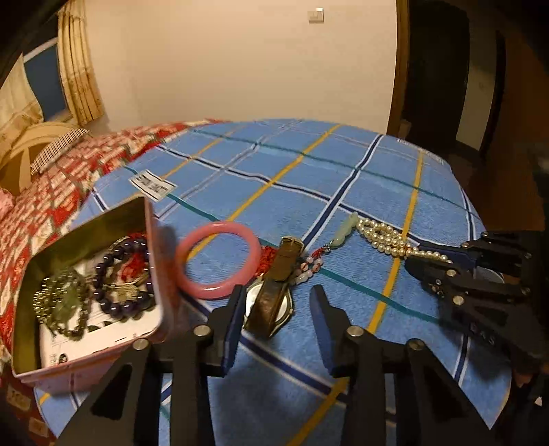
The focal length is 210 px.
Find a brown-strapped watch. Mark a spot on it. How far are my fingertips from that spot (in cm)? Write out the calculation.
Where the fingertips would meet: at (276, 291), depth ~ 13.1 cm
Brown-strapped watch: at (261, 319), depth ~ 12.8 cm
Forward = object depth - fingertip depth = 12.8 - 13.1 = -0.3 cm
Right of the fingertips ~ -0.9 cm
Down from the fingertips ~ 1.9 cm
Total distance = sqrt(forward**2 + right**2 + down**2) = sqrt((-0.3)**2 + (-0.9)**2 + 1.9**2) = 2.1 cm
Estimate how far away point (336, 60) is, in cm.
81.2
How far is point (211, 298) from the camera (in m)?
0.148
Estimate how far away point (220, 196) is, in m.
0.231
